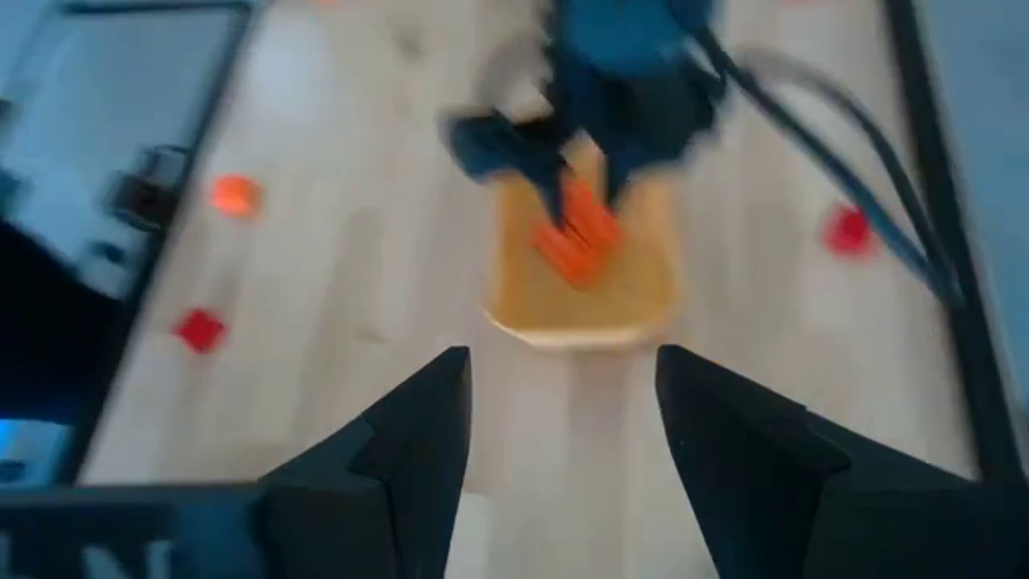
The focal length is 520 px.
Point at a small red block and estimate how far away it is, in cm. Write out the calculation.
Position in the image: (201, 328)
Edges: (184, 317), (215, 342)
Span in the image = √((215 − 184)² + (342 − 317)²) = 40 px
True span ≈ 3.9 cm
Depth = focal length × true span ÷ span in the image = 520 × 3.9 ÷ 40 = 50.7 cm
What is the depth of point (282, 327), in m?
0.490
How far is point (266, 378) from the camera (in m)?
0.471
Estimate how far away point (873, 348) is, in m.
0.407
